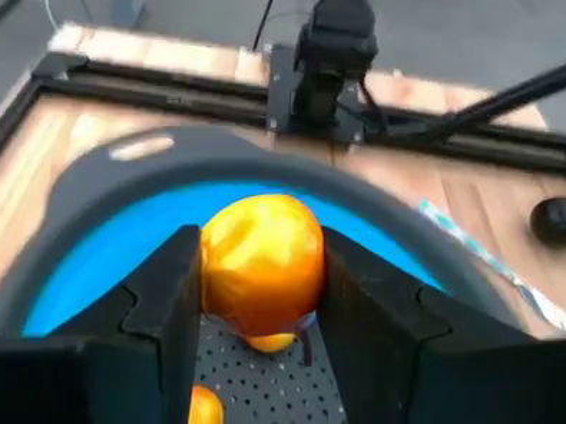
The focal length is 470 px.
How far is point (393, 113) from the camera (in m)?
0.63
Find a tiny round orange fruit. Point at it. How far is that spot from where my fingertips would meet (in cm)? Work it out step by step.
Where the fingertips would meet: pixel (259, 251), depth ≈ 11.0 cm
Tiny round orange fruit: pixel (261, 242), depth ≈ 9.2 cm
Forward = object depth - fingertip depth = 9.2 - 11.0 = -1.8 cm
Right of the fingertips ≈ -0.1 cm
Down from the fingertips ≈ -0.5 cm
Total distance = sqrt(forward^2 + right^2 + down^2) = sqrt((-1.8)^2 + (-0.1)^2 + (-0.5)^2) = 1.9 cm
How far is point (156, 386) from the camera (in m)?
0.06
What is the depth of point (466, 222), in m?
0.53
